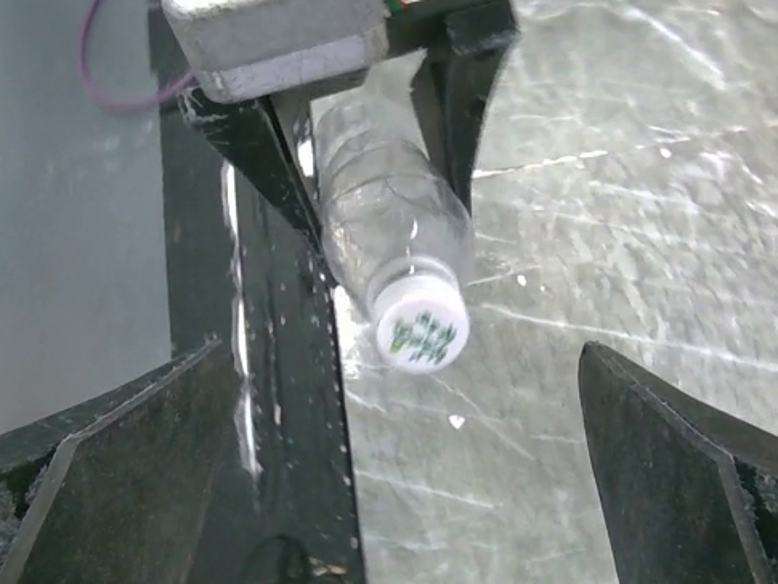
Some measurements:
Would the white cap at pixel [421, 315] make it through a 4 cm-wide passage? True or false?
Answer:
True
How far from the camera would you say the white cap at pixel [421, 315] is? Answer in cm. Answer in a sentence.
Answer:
From the lens, the white cap at pixel [421, 315] is about 19.0 cm away.
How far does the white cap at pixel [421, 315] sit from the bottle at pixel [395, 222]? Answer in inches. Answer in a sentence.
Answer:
The estimated distance from the white cap at pixel [421, 315] to the bottle at pixel [395, 222] is 1.8 in.
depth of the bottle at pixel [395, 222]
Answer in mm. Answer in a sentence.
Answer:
Along the camera's viewing axis, the bottle at pixel [395, 222] is 223 mm out.
